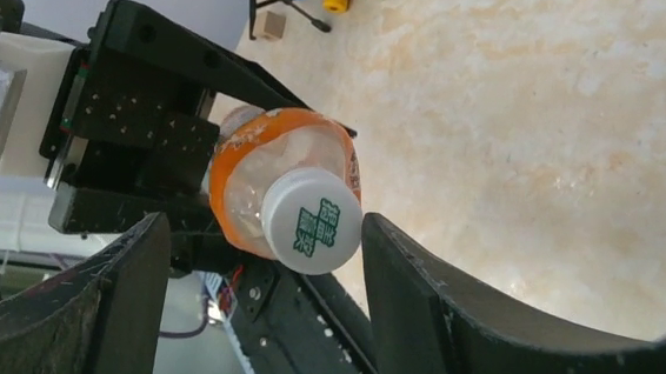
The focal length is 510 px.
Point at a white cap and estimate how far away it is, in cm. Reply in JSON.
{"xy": [312, 212], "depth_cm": 14.9}
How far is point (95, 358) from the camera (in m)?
0.083
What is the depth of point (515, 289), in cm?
33.9
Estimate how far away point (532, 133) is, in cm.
35.4
